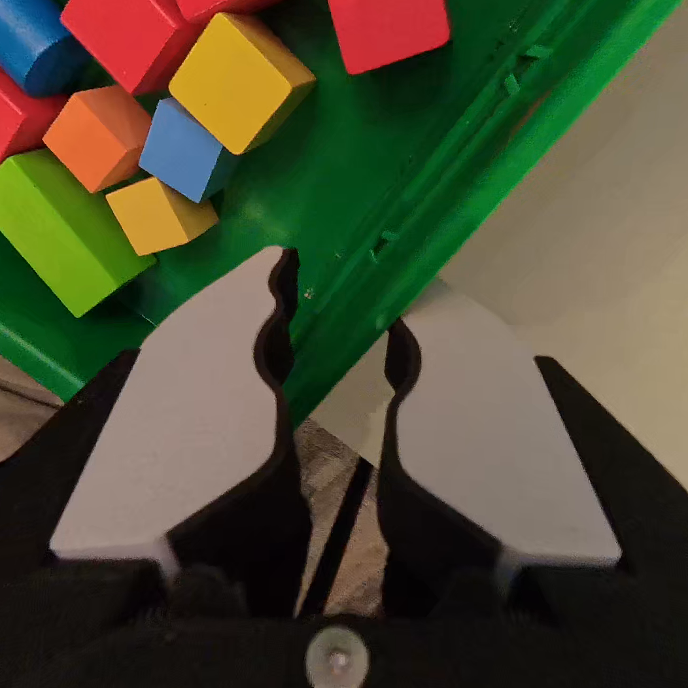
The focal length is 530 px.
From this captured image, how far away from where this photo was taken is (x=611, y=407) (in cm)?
21.1

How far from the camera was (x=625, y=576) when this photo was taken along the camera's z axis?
0.064 metres

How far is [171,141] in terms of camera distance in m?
0.171

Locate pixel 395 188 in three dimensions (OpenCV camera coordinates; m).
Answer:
(0.018, -0.054, 0.176)

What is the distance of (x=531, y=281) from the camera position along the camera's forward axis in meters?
0.194

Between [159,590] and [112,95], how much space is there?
178 millimetres

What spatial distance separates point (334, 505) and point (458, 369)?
4.028 ft

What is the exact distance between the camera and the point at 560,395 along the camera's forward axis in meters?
0.087

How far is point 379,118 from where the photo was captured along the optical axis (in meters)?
0.175

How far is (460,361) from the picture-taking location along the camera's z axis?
0.304 ft

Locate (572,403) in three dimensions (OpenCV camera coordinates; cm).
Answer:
(3.7, 0.9, 8.6)

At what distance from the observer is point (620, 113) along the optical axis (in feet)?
0.525

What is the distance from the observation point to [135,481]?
7.1 centimetres

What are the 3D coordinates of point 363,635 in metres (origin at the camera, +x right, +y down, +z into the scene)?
(0.002, 0.028, 0.054)
